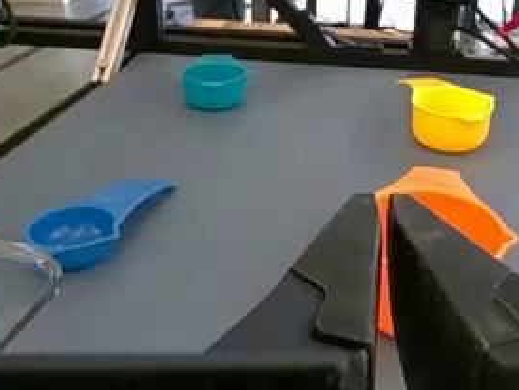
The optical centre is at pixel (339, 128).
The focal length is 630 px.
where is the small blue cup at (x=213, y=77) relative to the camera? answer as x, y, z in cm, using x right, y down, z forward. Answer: (-13.0, -6.1, 66.1)
